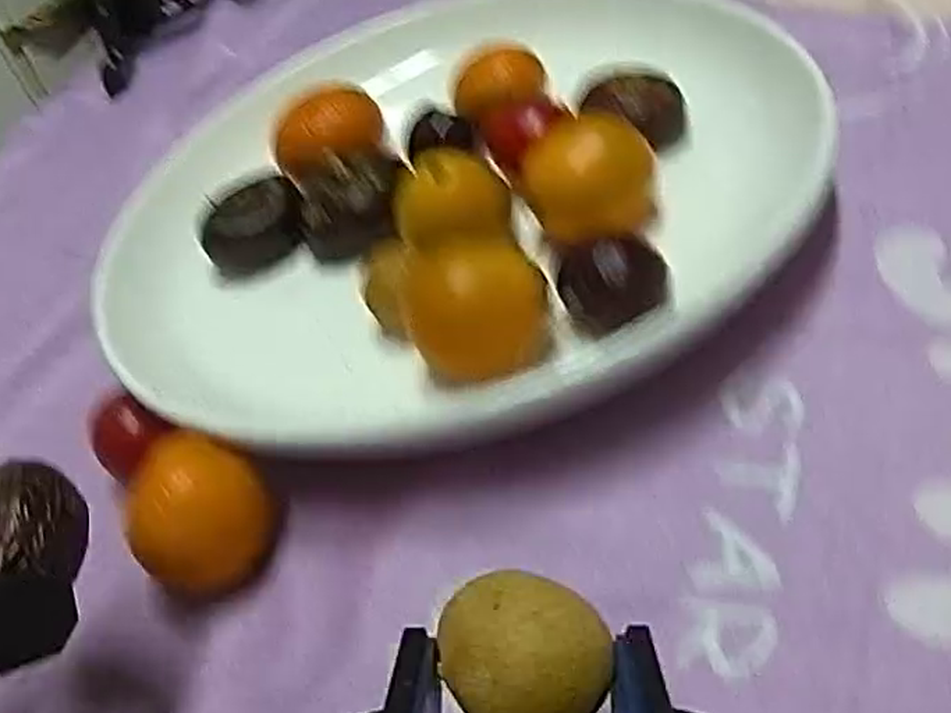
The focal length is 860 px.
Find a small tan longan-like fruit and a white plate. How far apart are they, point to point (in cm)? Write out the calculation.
Small tan longan-like fruit: at (525, 659), depth ≈ 10.9 cm
White plate: at (734, 191), depth ≈ 25.5 cm
Gap across the image ≈ 12.4 cm
Depth gap = 25.5 − 10.9 = 14.6 cm
Total distance = √(gap across the image² + depth gap²) = √(12.4² + 14.6²) = 19.2 cm
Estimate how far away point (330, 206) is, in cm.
27.0
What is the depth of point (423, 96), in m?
0.344
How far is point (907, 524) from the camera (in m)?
0.178
